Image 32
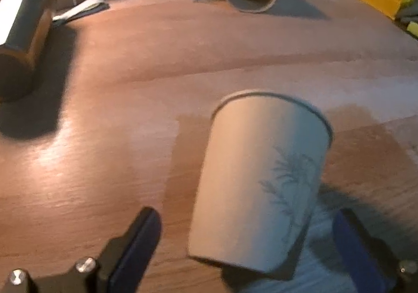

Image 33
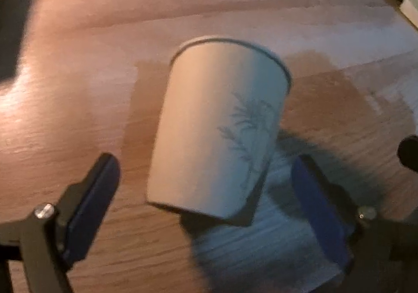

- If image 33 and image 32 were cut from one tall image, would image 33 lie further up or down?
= down
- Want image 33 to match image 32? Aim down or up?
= up
